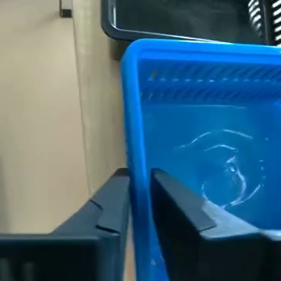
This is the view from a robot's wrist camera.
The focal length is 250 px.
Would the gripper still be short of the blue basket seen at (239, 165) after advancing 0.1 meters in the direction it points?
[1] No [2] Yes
[1] No
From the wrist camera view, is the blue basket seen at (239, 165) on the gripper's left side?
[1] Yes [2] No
[2] No
